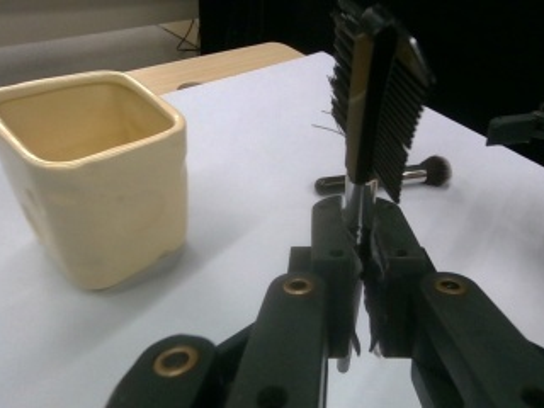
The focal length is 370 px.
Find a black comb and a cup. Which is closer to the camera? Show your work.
Black comb: pixel (381, 80), depth: about 7.2 cm
Cup: pixel (85, 133), depth: about 24.3 cm
Comparison: 7.2 < 24.3
Closer to the camera: black comb
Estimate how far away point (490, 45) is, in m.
0.884
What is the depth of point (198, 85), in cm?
45.7
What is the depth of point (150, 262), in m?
0.255
